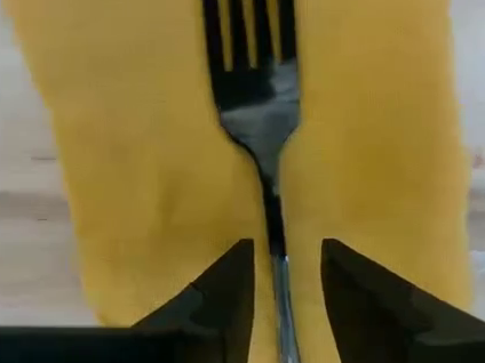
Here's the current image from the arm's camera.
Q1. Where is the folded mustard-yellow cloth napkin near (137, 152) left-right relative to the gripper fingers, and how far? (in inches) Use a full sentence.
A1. To line the gripper up with the folded mustard-yellow cloth napkin near (137, 152), it needs to move 1.8 in left.

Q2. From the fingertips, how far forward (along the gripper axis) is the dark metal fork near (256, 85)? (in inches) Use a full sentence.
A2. Only counting the approach direction, the dark metal fork near (256, 85) is forward of the fingertip plane by 1.2 in.

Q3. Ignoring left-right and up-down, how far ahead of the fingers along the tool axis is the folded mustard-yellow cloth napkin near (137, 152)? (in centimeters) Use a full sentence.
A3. Only counting the approach direction, the folded mustard-yellow cloth napkin near (137, 152) is forward of the fingertip plane by 2.7 cm.

